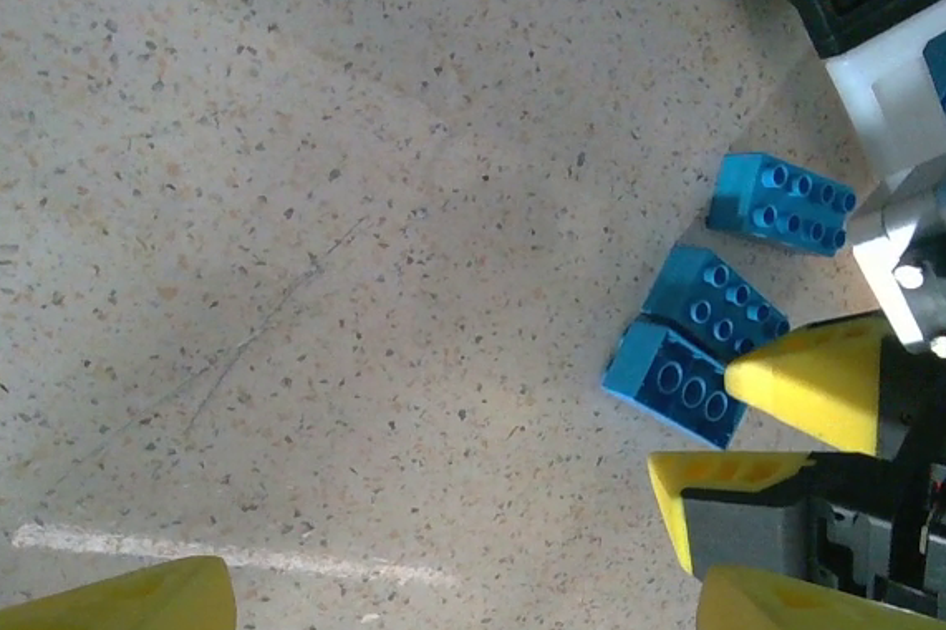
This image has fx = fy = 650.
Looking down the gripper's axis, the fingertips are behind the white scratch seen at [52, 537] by 74 millimetres.
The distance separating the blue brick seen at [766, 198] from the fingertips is 233 millimetres.
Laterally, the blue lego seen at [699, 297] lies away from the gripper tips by 93 millimetres right.
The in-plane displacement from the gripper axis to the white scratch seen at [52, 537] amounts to 121 millimetres left and 60 millimetres down.
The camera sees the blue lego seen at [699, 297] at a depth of 257 millimetres.
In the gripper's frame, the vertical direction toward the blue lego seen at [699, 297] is down.
